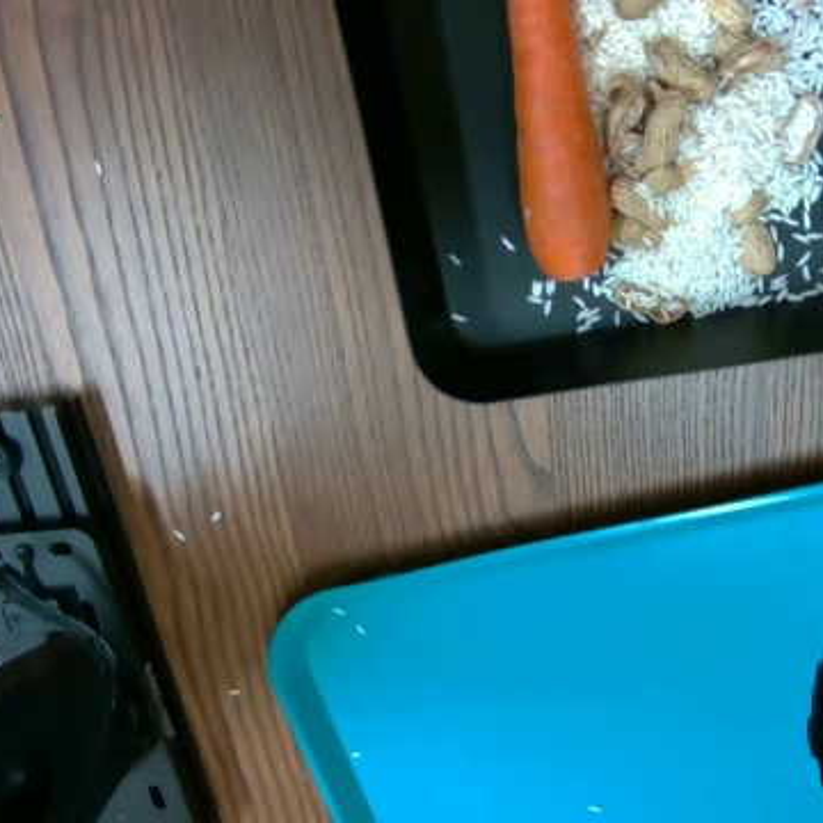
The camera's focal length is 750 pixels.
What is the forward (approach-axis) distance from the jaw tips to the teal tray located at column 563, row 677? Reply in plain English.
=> Along the tool axis, the teal tray sits beyond the tool tip by 19.1 cm.
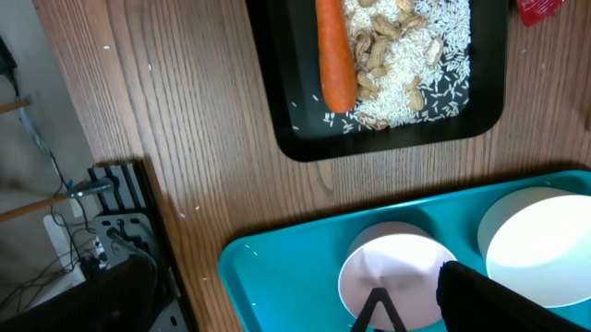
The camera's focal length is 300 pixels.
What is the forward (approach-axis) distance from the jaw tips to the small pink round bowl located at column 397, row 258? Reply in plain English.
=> Along the tool axis, the small pink round bowl sits beyond the tool tip by 18.4 cm.
